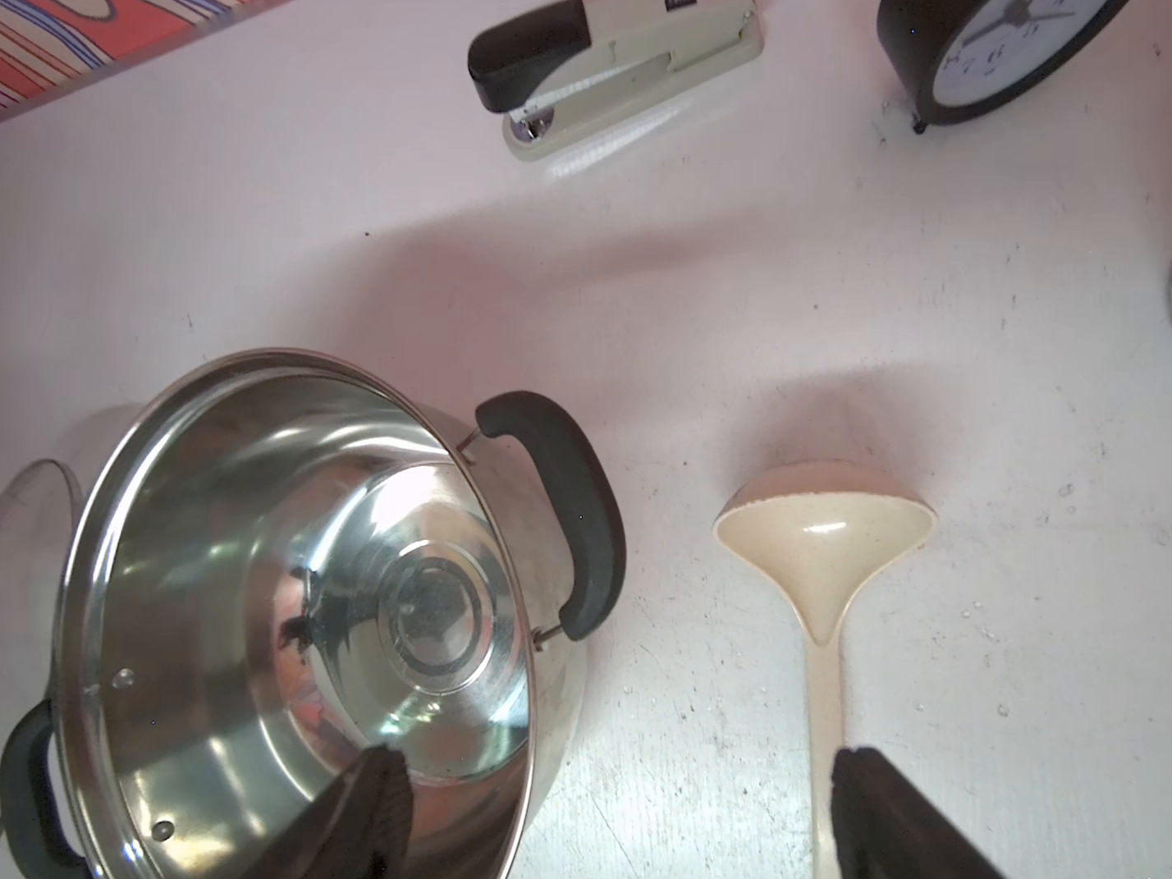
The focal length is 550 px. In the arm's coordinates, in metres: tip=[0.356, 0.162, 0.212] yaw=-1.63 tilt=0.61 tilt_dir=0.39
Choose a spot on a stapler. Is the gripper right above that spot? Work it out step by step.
Stapler: at (588, 59)
Where the gripper would land: (745, 604)
Offset right in the picture ≈ -0.071 m
Offset up in the picture ≈ 0.258 m
Picture right, in the arm's axes = (cos(yaw), sin(yaw)) = (cos(-1.63), sin(-1.63)) = (-0.059, -0.998)
Picture up, in the arm's axes = (-sin(yaw), cos(yaw)) = (0.998, -0.059)
Move = offset right × picture right + offset up × picture up = -0.071 × (-0.059, -0.998) + 0.258 × (0.998, -0.059) = (0.262, 0.056) m
Goal = tip + move = (0.356, 0.162) + (0.262, 0.056) = (0.618, 0.218) m
Distance to move = √(0.262² + 0.056²) = 0.268 m
Lined up (within 0.02 m)? 0.268 ≥ 0.02, so no
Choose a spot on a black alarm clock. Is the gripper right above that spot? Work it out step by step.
Black alarm clock: at (977, 34)
Where the gripper would land: (745, 604)
Offset right in the picture ≈ 0.097 m
Offset up in the picture ≈ 0.219 m
Picture right, in the arm's axes = (cos(yaw), sin(yaw)) = (cos(-1.63), sin(-1.63)) = (-0.059, -0.998)
Picture up, in the arm's axes = (-sin(yaw), cos(yaw)) = (0.998, -0.059)
Move = offset right × picture right + offset up × picture up = 0.097 × (-0.059, -0.998) + 0.219 × (0.998, -0.059) = (0.213, -0.110) m
Goal = tip + move = (0.356, 0.162) + (0.213, -0.110) = (0.569, 0.052) m
Distance to move = √(0.213² + (-0.110)²) = 0.240 m
Lined up (within 0.02 m)? 0.240 ≥ 0.02, so no
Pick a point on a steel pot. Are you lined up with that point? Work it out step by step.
Steel pot: at (331, 585)
Where the gripper would land: (745, 604)
Offset right in the picture ≈ -0.268 m
Offset up in the picture ≈ -0.002 m
Picture right, in the arm's axes = (cos(yaw), sin(yaw)) = (cos(-1.63), sin(-1.63)) = (-0.059, -0.998)
Picture up, in the arm's axes = (-sin(yaw), cos(yaw)) = (0.998, -0.059)
Move = offset right × picture right + offset up × picture up = -0.268 × (-0.059, -0.998) + (-0.002) × (0.998, -0.059) = (0.014, 0.268) m
Goal = tip + move = (0.356, 0.162) + (0.014, 0.268) = (0.370, 0.430) m
Distance to move = √(0.014² + 0.268²) = 0.268 m
Lined up (within 0.02 m)? 0.268 ≥ 0.02, so no
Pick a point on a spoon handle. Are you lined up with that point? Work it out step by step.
Spoon handle: at (824, 667)
Where the gripper would land: (745, 604)
Offset right in the picture ≈ 0.039 m
Offset up in the picture ≈ -0.027 m
Picture right, in the arm's axes = (cos(yaw), sin(yaw)) = (cos(-1.63), sin(-1.63)) = (-0.059, -0.998)
Picture up, in the arm's axes = (-sin(yaw), cos(yaw)) = (0.998, -0.059)
Move = offset right × picture right + offset up × picture up = 0.039 × (-0.059, -0.998) + (-0.027) × (0.998, -0.059) = (-0.029, -0.037) m
Goal = tip + move = (0.356, 0.162) + (-0.029, -0.037) = (0.327, 0.125) m
Distance to move = √((-0.029)² + (-0.037)²) = 0.047 m
Lined up (within 0.02 m)? 0.047 ≥ 0.02, so no
